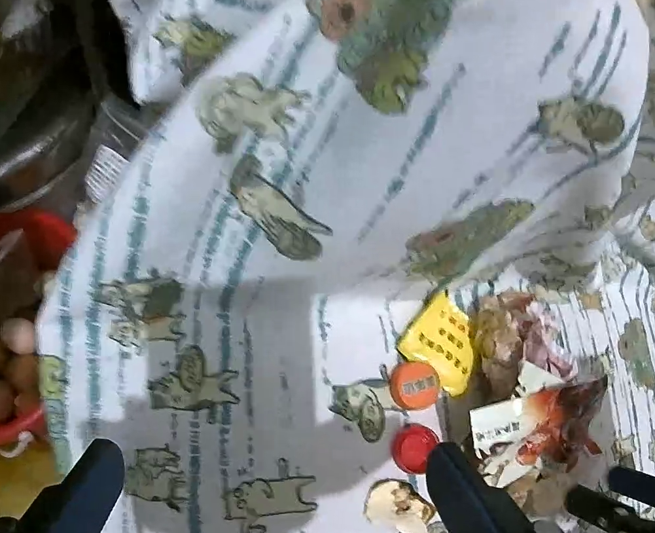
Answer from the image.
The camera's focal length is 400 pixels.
the spot at <425, 211> distance from viewpoint:
15.8 cm.
camera depth of the spot at <293, 324>:
24.4 cm.
the spot at <201, 91> depth estimate:
13.7 cm.
farther one between the spot at <402, 90> and the spot at <255, 241>:
The spot at <255, 241>.
